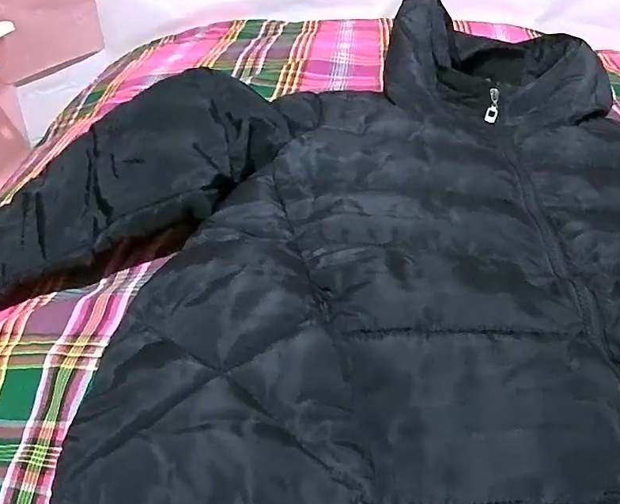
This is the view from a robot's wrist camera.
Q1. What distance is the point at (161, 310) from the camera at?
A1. About 9.5 inches.

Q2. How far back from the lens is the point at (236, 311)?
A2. About 9.2 inches.

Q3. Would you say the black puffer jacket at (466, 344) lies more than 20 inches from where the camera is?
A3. No.

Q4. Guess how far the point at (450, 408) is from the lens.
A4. About 7.3 inches.

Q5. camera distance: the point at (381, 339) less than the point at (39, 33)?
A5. Yes.

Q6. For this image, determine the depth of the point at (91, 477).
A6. About 6.3 inches.

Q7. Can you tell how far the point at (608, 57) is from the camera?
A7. About 30.3 inches.

